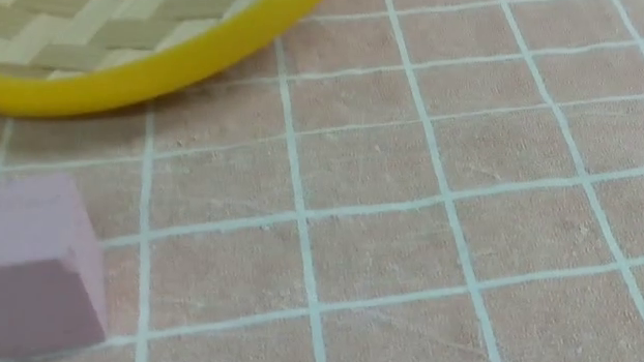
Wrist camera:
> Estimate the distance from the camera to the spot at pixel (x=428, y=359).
260 mm
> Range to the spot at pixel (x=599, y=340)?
259 mm
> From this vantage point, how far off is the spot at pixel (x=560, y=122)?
333 mm
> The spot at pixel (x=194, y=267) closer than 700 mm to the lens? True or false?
True
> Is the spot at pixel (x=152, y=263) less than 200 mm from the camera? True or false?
False
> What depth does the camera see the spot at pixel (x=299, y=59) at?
378 mm
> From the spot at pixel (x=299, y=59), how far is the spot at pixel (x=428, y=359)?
157 mm
